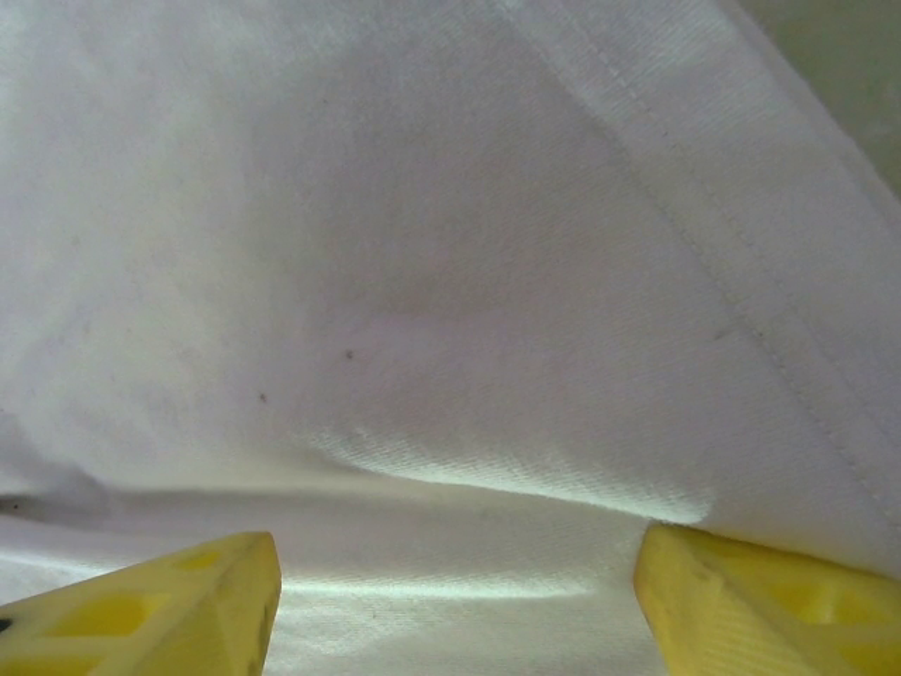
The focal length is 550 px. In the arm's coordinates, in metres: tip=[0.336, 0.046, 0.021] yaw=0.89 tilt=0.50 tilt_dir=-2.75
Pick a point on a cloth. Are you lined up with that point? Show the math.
Cloth: at (424, 282)
Where the gripper would land: (487, 525)
Error right in the image ≈ -0.010 m
Error up in the image ≈ 0.044 m
Image right, in the arm's axes = (cos(yaw), sin(yaw)) = (cos(0.89), sin(0.89)) = (0.629, 0.777)
Image up, in the arm's axes = (-sin(yaw), cos(yaw)) = (-0.777, 0.629)
Move = error right × image right + error up × image up = -0.010 × (0.629, 0.777) + 0.044 × (-0.777, 0.629) = (-0.040, 0.020) m
Target = tip + move = (0.336, 0.046) + (-0.040, 0.020) = (0.296, 0.066) m
Distance to move = √((-0.040)² + 0.020²) = 0.045 m
Lined up (within 0.02 m)? 0.045 ≥ 0.02, so no
